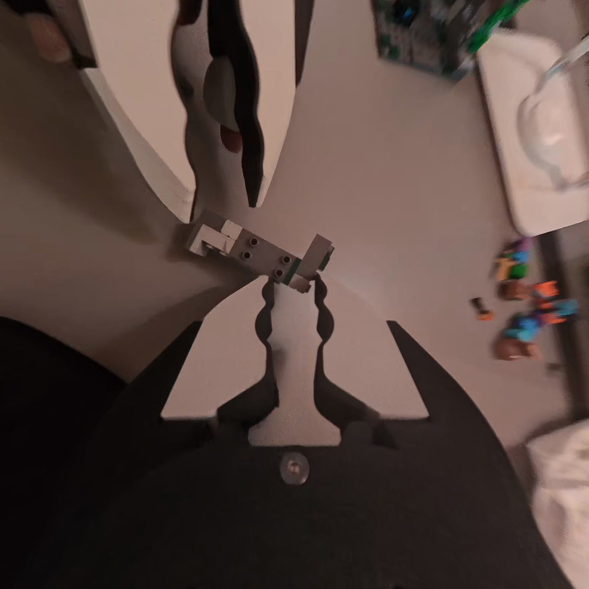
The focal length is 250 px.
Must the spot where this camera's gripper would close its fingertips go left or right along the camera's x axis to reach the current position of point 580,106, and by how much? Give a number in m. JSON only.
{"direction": "right", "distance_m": 0.385}

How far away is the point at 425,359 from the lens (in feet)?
0.26

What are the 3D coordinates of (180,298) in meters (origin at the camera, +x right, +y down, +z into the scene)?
(-0.069, 0.003, 0.150)

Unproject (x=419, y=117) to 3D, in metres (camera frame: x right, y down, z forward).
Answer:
(0.116, -0.164, 0.229)

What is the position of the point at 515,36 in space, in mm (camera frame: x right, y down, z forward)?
(253, -296, 283)

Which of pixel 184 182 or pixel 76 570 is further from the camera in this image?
pixel 184 182

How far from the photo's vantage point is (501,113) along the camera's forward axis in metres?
0.26

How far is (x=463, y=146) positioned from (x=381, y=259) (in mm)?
160

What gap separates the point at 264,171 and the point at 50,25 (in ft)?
0.26

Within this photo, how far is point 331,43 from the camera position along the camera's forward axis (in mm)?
200

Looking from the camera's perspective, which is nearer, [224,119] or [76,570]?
[76,570]

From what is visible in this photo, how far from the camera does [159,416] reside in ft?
0.20

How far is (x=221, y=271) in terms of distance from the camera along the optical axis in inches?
6.27

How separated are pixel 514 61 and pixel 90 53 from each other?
1.376 ft

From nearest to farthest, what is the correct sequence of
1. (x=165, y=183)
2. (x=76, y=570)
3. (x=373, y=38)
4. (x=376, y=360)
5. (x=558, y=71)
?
(x=76, y=570) < (x=376, y=360) < (x=165, y=183) < (x=373, y=38) < (x=558, y=71)

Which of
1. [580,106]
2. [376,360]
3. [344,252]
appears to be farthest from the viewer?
[580,106]

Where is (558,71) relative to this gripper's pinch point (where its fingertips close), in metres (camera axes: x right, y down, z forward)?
(0.304, -0.248, 0.140)

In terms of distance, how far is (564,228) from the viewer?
302 millimetres

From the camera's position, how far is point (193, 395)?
67 mm

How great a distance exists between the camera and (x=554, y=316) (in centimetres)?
26.1

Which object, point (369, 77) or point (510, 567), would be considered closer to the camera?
point (510, 567)

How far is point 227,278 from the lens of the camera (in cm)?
16.0

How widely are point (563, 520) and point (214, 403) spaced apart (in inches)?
13.65

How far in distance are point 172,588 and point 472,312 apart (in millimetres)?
277

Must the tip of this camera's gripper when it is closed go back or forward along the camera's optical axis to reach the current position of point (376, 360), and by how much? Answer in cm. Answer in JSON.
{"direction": "back", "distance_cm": 6.6}

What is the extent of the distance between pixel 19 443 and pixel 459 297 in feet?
1.01

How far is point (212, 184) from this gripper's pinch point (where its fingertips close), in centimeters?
8.5
